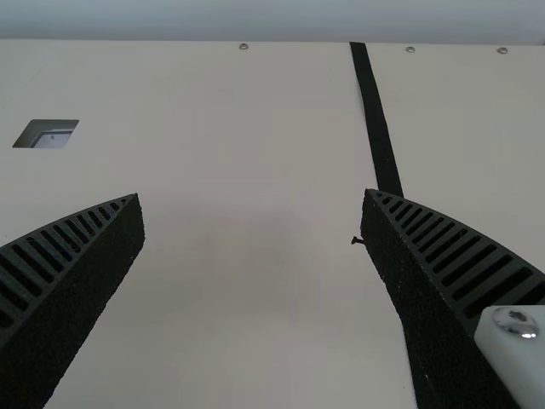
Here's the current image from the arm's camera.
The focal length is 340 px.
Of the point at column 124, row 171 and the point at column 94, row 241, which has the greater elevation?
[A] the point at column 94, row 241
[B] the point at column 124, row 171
[A] the point at column 94, row 241
